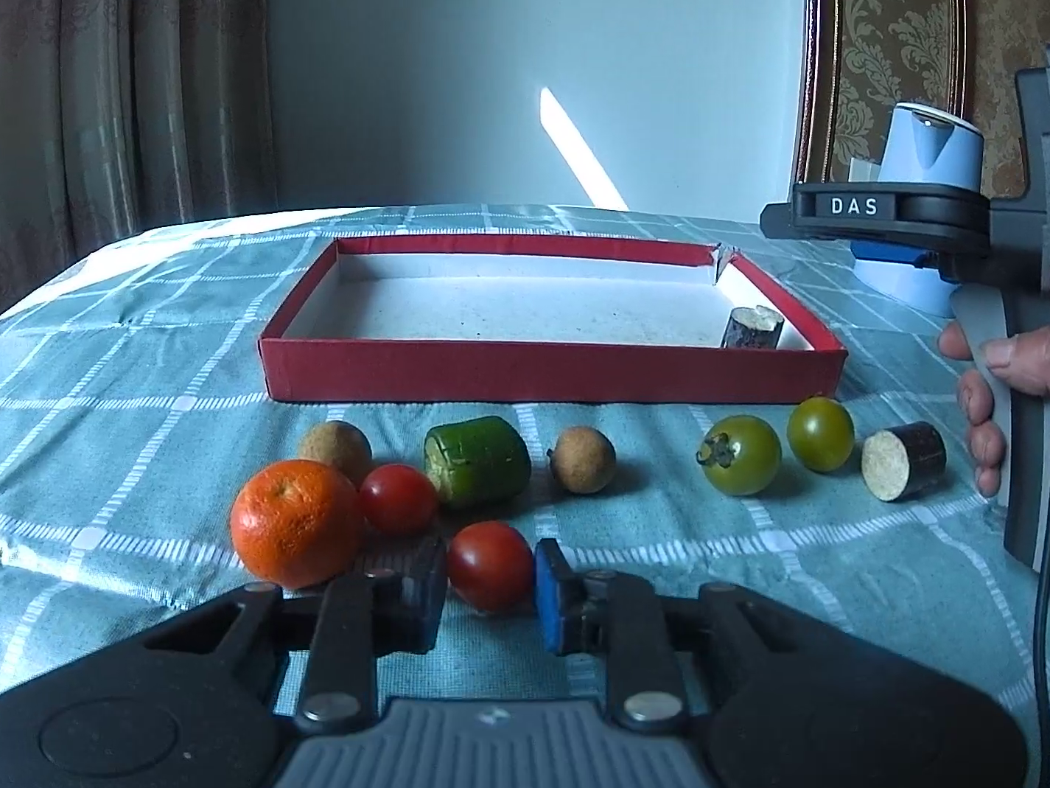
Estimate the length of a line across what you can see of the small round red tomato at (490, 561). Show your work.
True size ≈ 2.7 cm
Opposite edges: (490, 521), (490, 613)
Size in pixels = 613 − 521 = 92 px
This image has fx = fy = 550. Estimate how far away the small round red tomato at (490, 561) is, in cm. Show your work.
Distance = focal length × true size ÷ size in pixels = 550 × 2.7 ÷ 92 = 16.1 cm
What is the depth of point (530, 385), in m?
0.259
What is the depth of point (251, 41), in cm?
100.4
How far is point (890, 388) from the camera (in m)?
0.296
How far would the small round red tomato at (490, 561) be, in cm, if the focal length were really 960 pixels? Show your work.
Distance = focal length × true size ÷ size in pixels = 960 × 2.7 ÷ 92 = 28.2 cm
